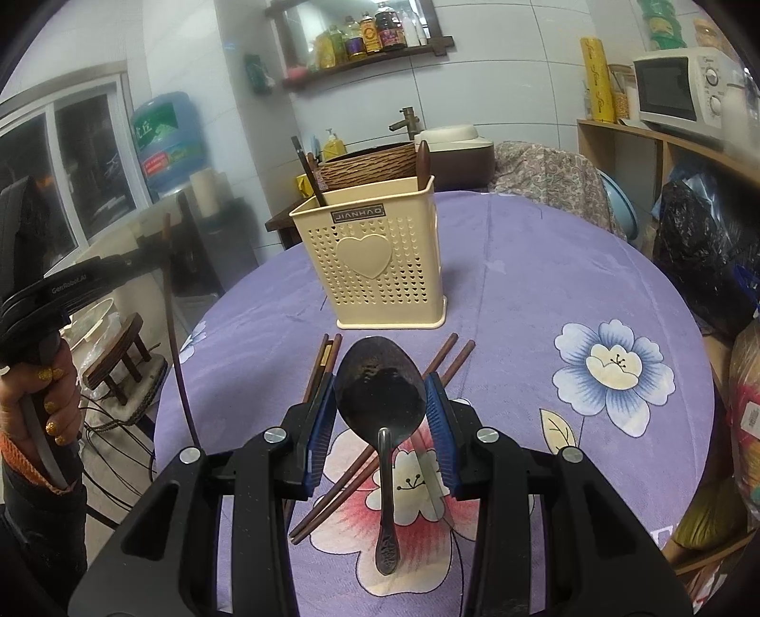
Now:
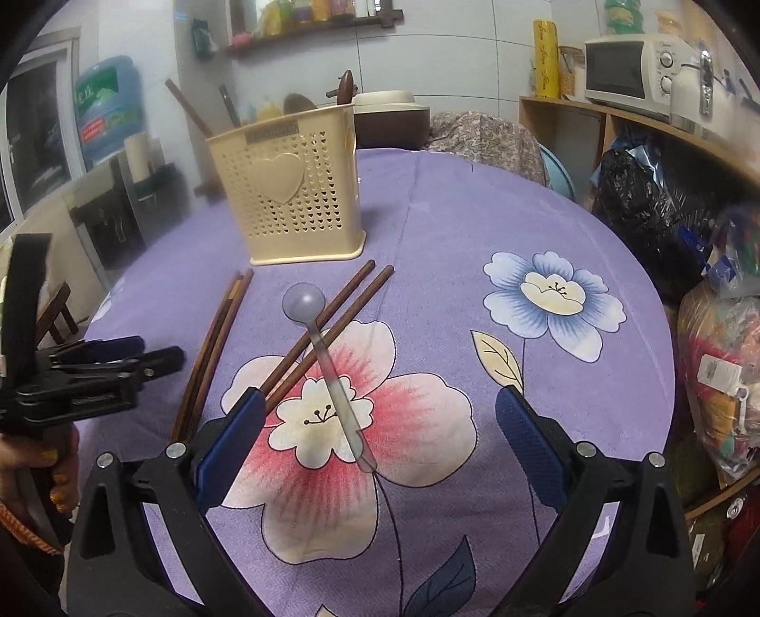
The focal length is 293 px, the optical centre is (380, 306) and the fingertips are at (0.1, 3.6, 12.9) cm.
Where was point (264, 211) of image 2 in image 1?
[352, 283]
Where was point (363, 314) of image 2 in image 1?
[448, 390]
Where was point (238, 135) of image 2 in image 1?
[324, 213]
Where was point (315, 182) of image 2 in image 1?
[403, 262]
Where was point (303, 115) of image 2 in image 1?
[389, 199]
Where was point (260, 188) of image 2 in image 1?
[348, 263]
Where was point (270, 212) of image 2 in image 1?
[358, 284]
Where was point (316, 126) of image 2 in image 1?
[402, 210]
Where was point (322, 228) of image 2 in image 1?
[409, 301]
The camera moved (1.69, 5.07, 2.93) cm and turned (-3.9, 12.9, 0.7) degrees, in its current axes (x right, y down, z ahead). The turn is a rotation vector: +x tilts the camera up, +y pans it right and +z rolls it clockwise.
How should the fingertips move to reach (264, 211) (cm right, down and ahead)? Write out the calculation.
In image 1: (352, 283)
Lens distortion: too large to triangulate
Depth by eye ≈ 26.5 cm
Right of the camera ≈ -11.6 cm
Down from the camera ≈ -9.4 cm
From the fingertips = (right, down, depth) - fingertips = (-11.6, -9.4, 26.5) - (0.1, 3.6, 12.9) = (-11.7, -13.0, 13.6) cm
Between the fingers? no
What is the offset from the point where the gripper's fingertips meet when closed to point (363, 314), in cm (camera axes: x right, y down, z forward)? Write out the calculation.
In image 1: (448, 390)
Lens distortion: too large to triangulate
Depth by eye ≈ 23.0 cm
Right of the camera = (x - centre x) × depth / focal length = (363 - 380) × 23.0 / 293 = -1.3 cm
Down from the camera = (y - centre y) × depth / focal length = (314 - 306) × 23.0 / 293 = 0.6 cm
From the fingertips = (right, down, depth) - fingertips = (-1.3, 0.6, 23.0) - (0.1, 3.6, 12.9) = (-1.4, -3.0, 10.1) cm
Between the fingers? no
